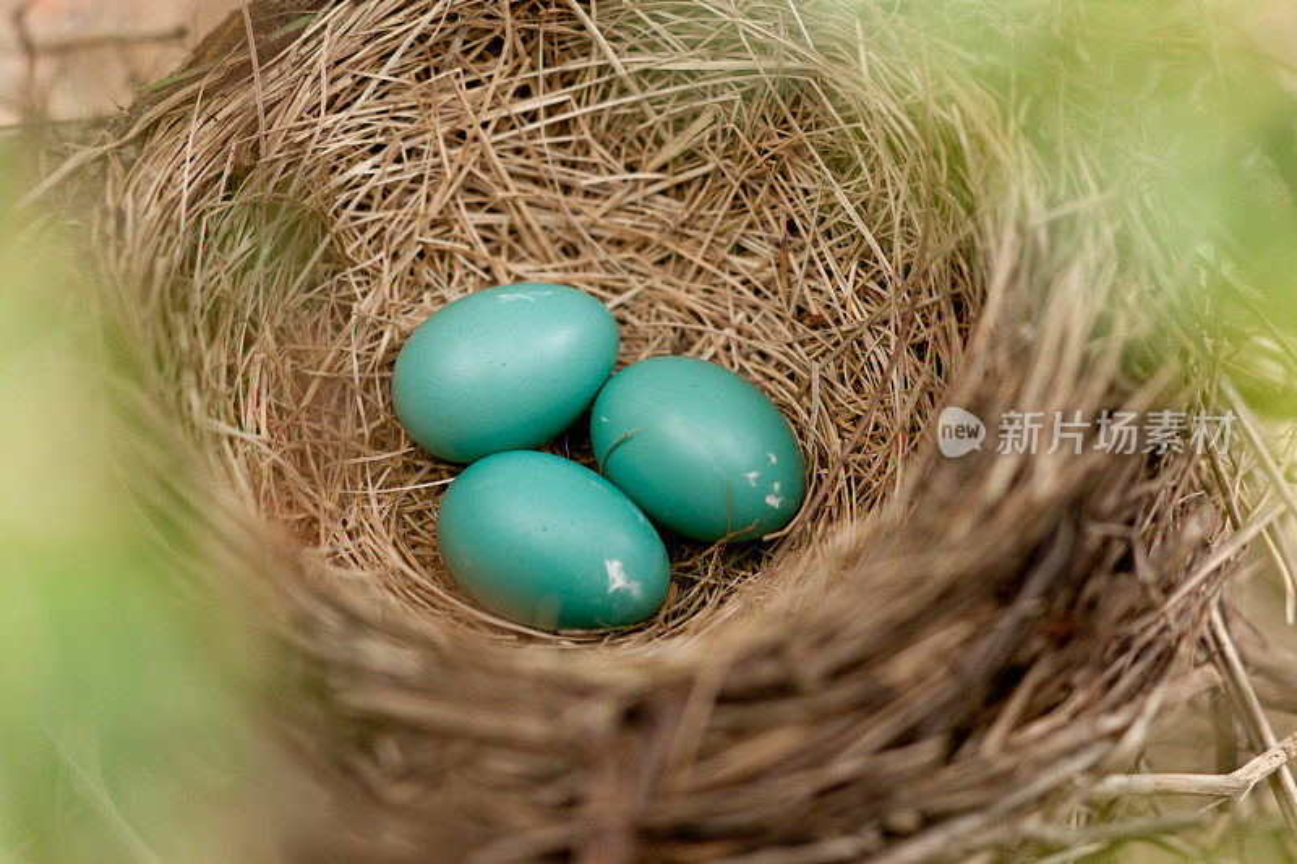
Query: Test: the egg shell at (550, 543) width greater than 40 millimetres?
Result: nope
Query: What's the span of the egg shell at (550, 543) along its longest direction?
Result: 28 millimetres
